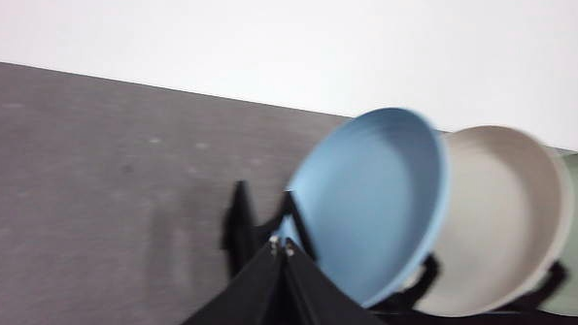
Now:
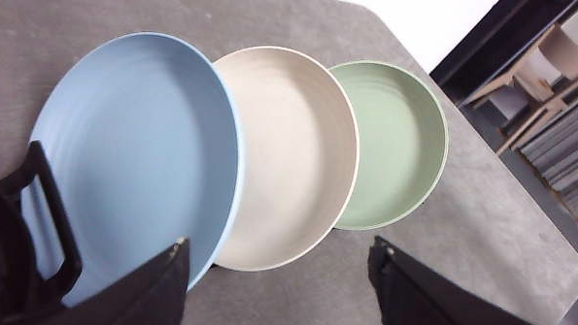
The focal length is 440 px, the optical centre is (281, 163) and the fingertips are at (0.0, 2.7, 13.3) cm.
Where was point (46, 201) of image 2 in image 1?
[296, 229]
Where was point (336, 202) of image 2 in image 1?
[541, 252]
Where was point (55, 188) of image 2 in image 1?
[304, 219]
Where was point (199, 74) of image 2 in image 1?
[416, 135]
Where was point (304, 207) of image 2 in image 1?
[511, 261]
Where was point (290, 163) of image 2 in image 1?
[498, 222]
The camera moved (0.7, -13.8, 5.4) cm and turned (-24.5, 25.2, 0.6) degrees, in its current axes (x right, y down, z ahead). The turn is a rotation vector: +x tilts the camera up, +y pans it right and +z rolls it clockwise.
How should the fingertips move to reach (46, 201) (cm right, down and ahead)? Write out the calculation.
Same point in image 1: (296, 229)
Lens distortion: small
Without the rotation = (296, 229) rotated by (24.5, -25.2, -0.6) degrees = (86, 32)
Shift in y = 32 - 201 = -169 px
Pixels from centre = 32 - 163 = -131 px
Depth = (focal length * move down - pixels from centre * move ahead) / shift = (440 * (-13.8) - (-131) * 5.4) / (-169) = (-6072 - (-707.4)) / (-169) = -5364.6 / (-169) = 31.7 cm
Right of the camera = (x - centre x) * depth / focal length = (46 - 281) * 31.7 / 440 = -16.9 cm
Down from the camera = (y - centre y) * depth / focal length = (201 - 163) * 31.7 / 440 = 2.7 cm
From the fingertips = (right, down, depth) - fingertips = (-16.9, 2.7, 31.7) - (0.0, 2.7, 13.3) = (-16.9, 0.0, 18.4) cm
If I closed now, would that point be between the fingertips? no
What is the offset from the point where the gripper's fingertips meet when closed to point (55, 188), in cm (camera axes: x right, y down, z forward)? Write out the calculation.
Same point in image 1: (304, 219)
Lens distortion: small
Without the rotation = (304, 219) rotated by (24.5, -25.2, -0.6) degrees = (94, 21)
Shift in y = 21 - 188 = -167 px
Pixels from centre = 21 - 163 = -142 px
Depth = (focal length * move down - pixels from centre * move ahead) / shift = (440 * (-13.8) - (-142) * 5.4) / (-167) = (-6072 - (-766.8)) / (-167) = -5305.2 / (-167) = 31.8 cm
Right of the camera: about -16.2 cm
Down from the camera: about 1.8 cm
From the fingertips = (right, down, depth) - fingertips = (-16.2, 1.8, 31.8) - (0.0, 2.7, 13.3) = (-16.2, -0.9, 18.5) cm
If I closed now, would that point be between the fingertips? no
